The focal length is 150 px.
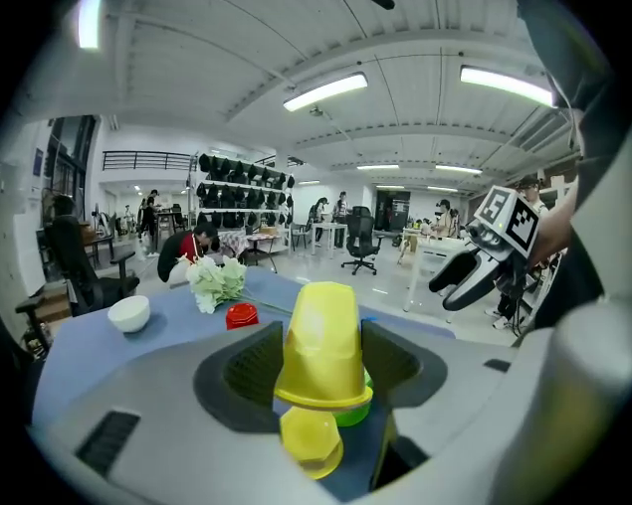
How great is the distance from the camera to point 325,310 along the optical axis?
11.0cm

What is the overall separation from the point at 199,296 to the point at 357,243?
2394 millimetres

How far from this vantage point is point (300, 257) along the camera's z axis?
329.7 centimetres

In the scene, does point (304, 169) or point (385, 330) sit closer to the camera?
point (385, 330)

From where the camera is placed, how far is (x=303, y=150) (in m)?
3.496

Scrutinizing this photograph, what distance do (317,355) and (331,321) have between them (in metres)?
0.026

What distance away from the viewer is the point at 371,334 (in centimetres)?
9.5

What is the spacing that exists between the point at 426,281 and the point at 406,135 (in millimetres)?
2815

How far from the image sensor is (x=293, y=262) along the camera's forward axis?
2.960 m

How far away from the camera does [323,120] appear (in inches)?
92.58

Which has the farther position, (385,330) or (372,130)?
(372,130)

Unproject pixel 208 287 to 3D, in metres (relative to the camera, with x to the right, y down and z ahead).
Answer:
(-0.245, 0.081, 0.298)

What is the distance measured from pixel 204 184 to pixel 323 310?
2528 mm

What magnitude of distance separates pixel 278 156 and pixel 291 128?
86.0 centimetres

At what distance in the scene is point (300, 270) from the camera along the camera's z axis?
2.581 meters

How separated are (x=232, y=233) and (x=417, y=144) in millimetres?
4283

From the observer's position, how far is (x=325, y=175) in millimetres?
4947

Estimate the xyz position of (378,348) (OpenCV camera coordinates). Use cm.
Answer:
(4.1, 6.5, 8.6)

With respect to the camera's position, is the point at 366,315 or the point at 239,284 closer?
the point at 366,315

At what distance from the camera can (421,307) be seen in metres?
1.563

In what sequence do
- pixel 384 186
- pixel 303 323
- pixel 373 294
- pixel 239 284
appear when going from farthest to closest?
pixel 384 186
pixel 373 294
pixel 239 284
pixel 303 323

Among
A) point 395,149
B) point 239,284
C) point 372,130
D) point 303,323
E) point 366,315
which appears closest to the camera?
point 303,323

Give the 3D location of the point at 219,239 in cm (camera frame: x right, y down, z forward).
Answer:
(-147.5, -20.1, 207.7)
